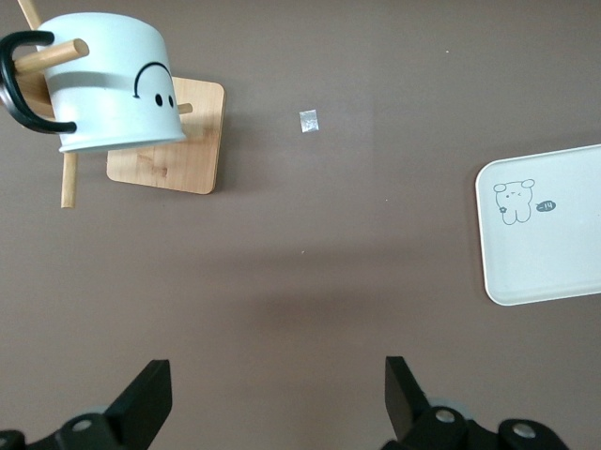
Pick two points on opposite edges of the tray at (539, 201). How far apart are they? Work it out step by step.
Physical size ≈ 21.8 cm
Edges: (537, 155), (550, 299)
Size in the image = √((550 − 537)² + (299 − 155)²) = 145 px
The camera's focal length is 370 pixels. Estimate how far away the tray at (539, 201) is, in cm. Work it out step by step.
Distance from the camera = focal length × physical size / size in the image = 370 × 21.8 / 145 = 55.6 cm
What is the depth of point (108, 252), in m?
0.56
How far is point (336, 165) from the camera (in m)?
0.53
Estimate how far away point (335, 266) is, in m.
0.55
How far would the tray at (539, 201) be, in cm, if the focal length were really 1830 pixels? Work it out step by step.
Distance from the camera = focal length × physical size / size in the image = 1830 × 21.8 / 145 = 275.1 cm
